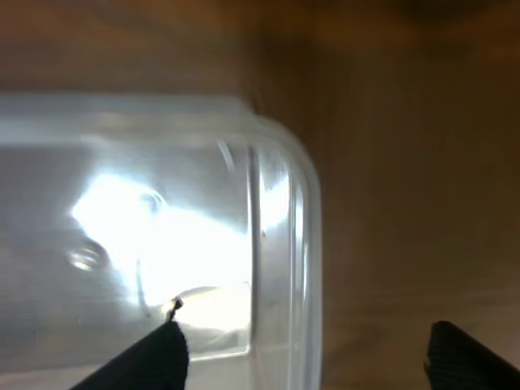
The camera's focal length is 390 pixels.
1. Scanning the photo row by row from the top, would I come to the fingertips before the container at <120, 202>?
No.
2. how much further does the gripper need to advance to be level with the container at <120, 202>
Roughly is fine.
10 centimetres.
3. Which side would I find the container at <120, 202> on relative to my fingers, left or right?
Left.
